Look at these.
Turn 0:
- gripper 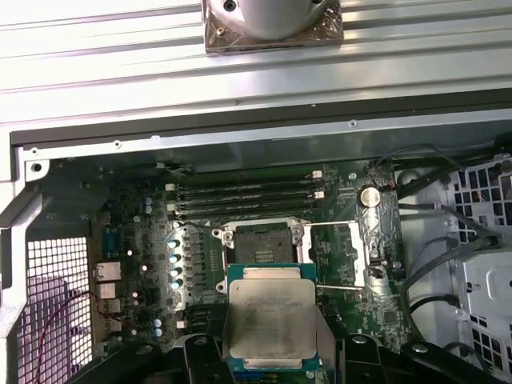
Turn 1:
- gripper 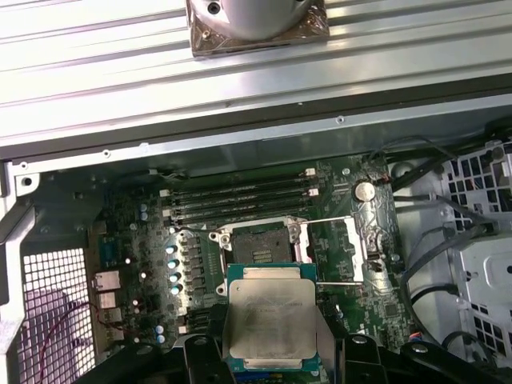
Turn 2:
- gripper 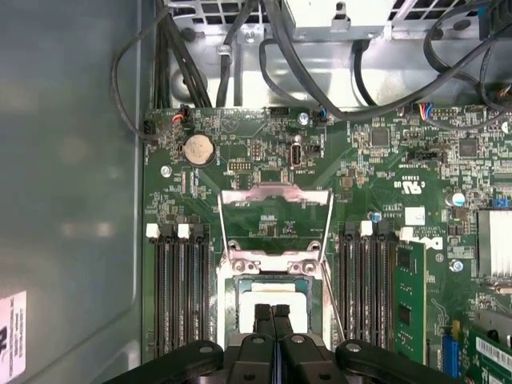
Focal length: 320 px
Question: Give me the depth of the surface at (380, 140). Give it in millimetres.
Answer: Roughly 213 mm.

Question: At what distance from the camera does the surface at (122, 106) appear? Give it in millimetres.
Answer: Roughly 185 mm.

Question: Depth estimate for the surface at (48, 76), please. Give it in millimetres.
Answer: Roughly 128 mm.

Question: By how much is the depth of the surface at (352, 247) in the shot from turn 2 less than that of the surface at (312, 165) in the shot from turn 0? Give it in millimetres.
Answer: 120 mm.

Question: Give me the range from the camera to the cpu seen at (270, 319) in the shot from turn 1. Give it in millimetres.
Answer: Roughly 157 mm.

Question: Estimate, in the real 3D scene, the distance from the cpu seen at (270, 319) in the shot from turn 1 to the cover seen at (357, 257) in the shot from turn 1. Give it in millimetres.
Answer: Roughly 146 mm.

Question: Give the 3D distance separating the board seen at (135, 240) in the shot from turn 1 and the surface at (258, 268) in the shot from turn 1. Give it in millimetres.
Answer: Roughly 206 mm.

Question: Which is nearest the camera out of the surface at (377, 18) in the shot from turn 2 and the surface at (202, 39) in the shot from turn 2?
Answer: The surface at (377, 18) in the shot from turn 2.

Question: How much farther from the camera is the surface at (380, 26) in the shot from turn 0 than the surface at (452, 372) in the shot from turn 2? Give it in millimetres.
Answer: 170 mm.

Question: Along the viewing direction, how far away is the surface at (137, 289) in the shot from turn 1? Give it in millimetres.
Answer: Roughly 324 mm.

